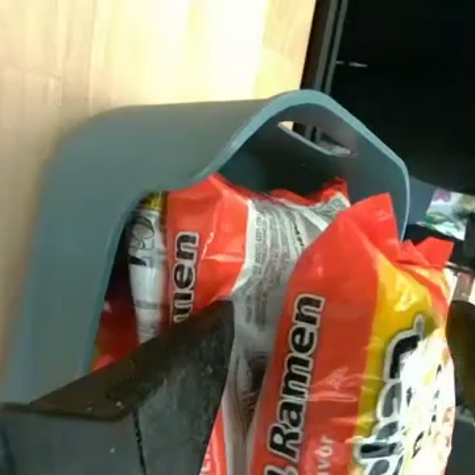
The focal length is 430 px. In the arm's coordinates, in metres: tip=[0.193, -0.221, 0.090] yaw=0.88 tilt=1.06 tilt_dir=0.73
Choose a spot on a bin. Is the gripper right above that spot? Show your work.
Bin: at (137, 173)
Where the gripper would land: (337, 316)
Error right in the image ≈ -0.014 m
Error up in the image ≈ 0.035 m
Image right, in the arm's axes = (cos(yaw), sin(yaw)) = (cos(0.88), sin(0.88)) = (0.637, 0.771)
Image up, in the arm's axes = (-sin(yaw), cos(yaw)) = (-0.771, 0.637)
Move = error right * image right + error up * image up = -0.014 * (0.637, 0.771) + 0.035 * (-0.771, 0.637) = (-0.036, 0.012) m
Target = tip + move = (0.193, -0.221) + (-0.036, 0.012) = (0.157, -0.209) m
Distance to move = sqrt((-0.036)^2 + 0.012^2) = 0.038 m
Lined up (within 0.02 m)? 0.038 >= 0.02, so no
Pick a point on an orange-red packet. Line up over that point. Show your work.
Orange-red packet: at (360, 356)
Where the gripper would land: (337, 316)
Error right in the image ≈ -0.011 m, ignoring height (the point only appears right of the landing spot because of the viewpoint)
Error up in the image ≈ 0.000 m
Image right, in the arm's axes = (cos(yaw), sin(yaw)) = (cos(0.88), sin(0.88)) = (0.637, 0.771)
Image up, in the arm's axes = (-sin(yaw), cos(yaw)) = (-0.771, 0.637)
Move = error right * image right + error up * image up = -0.011 * (0.637, 0.771) + 0.000 * (-0.771, 0.637) = (-0.007, -0.008) m
Target = tip + move = (0.193, -0.221) + (-0.007, -0.008) = (0.186, -0.229) m
Distance to move = sqrt((-0.007)^2 + (-0.008)^2) = 0.011 m
Already lined up (within 0.02 m)? 0.011 < 0.02, so yes
